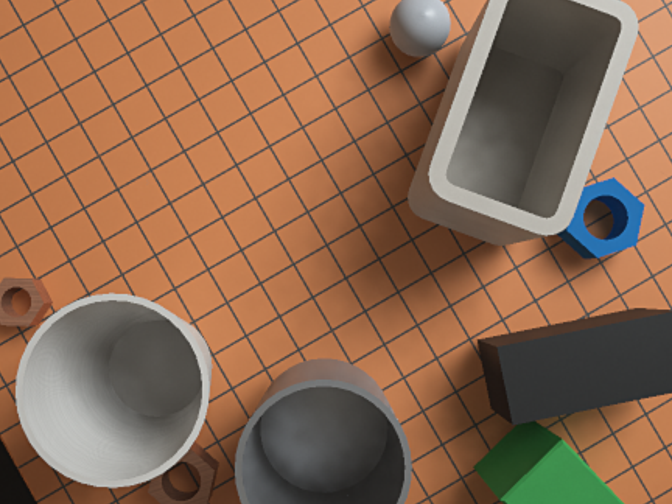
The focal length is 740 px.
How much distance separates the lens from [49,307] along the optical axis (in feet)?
1.347

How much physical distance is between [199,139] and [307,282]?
0.331 ft

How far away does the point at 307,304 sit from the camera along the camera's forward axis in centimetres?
41.4

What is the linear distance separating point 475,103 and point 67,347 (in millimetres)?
252

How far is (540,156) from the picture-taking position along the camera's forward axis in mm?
405

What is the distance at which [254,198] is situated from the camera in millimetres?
417

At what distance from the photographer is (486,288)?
0.416m

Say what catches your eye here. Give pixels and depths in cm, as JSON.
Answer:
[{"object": "block", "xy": [556, 495], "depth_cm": 34.6}, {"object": "bin", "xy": [525, 109], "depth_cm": 41.8}, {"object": "cup", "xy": [114, 389], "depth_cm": 40.7}, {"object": "nut", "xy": [187, 498], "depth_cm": 39.5}, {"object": "mug", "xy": [325, 465], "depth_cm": 40.6}]

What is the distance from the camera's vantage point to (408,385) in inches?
16.25

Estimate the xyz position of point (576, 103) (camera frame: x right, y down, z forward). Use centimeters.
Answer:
(12.0, -7.4, 36.9)

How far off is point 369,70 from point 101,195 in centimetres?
16.6

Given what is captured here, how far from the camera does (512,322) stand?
415 millimetres

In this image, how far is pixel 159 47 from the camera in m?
0.420

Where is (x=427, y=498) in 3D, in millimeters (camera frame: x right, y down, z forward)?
(51, 137, 410)
